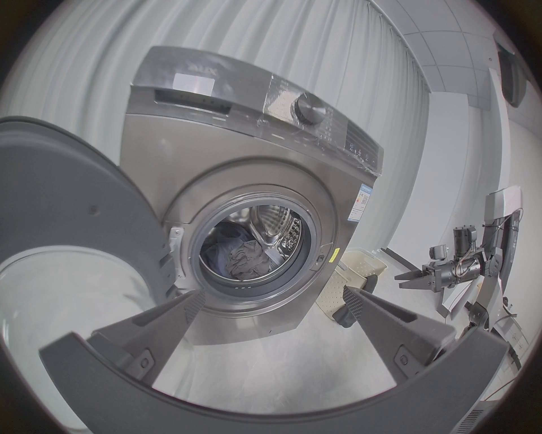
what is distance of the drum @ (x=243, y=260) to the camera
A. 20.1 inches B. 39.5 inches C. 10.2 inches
A.
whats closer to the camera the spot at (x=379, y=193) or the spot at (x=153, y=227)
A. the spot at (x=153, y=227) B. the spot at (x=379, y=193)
A.
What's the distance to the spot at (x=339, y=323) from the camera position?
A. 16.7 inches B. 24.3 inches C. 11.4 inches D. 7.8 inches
B.
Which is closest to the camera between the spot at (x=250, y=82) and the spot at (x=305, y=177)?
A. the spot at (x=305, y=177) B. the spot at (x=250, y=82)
B.
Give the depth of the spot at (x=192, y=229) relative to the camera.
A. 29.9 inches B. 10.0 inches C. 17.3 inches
B.
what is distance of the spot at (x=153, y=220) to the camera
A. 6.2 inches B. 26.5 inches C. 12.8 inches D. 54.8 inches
A.
